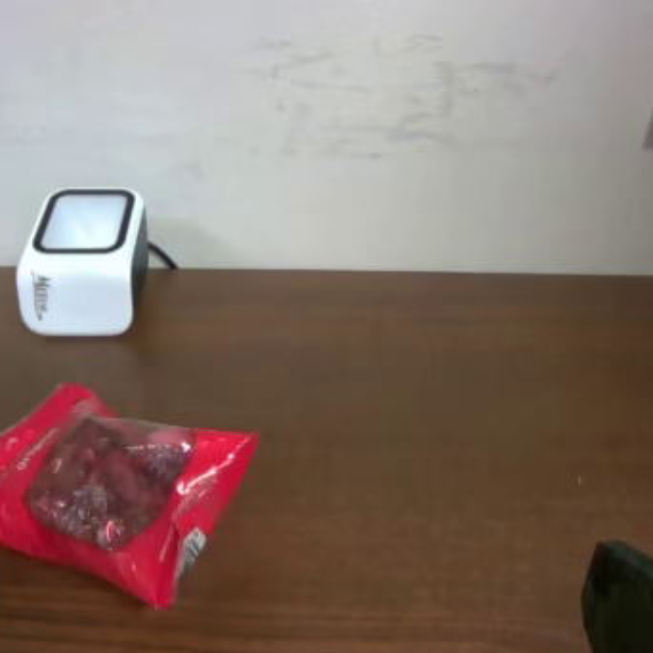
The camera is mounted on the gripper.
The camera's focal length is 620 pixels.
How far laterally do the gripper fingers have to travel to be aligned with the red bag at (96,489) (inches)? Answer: 3.5 in to the left
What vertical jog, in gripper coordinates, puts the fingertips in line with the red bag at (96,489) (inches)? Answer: 4.4 in down
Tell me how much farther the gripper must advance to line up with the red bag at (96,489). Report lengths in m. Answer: About 0.163 m
